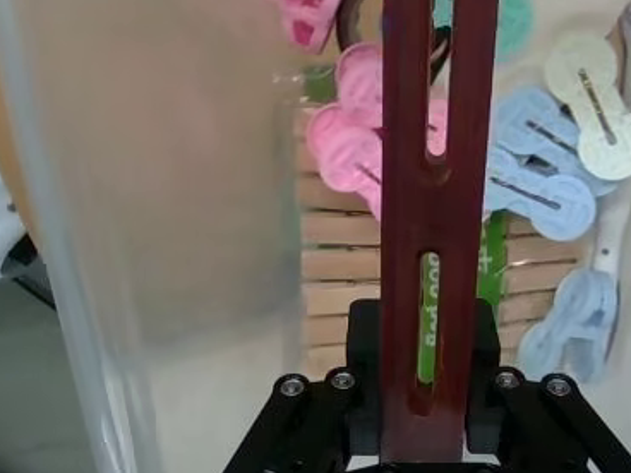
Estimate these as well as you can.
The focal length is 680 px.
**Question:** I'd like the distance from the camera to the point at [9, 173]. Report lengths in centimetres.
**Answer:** 46.5 centimetres

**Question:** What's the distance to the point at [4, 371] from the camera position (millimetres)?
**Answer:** 1122 millimetres

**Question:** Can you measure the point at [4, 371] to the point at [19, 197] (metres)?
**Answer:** 0.759 metres

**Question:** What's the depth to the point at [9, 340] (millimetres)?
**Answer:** 1101 millimetres

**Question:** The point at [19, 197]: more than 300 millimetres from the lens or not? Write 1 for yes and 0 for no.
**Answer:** 1

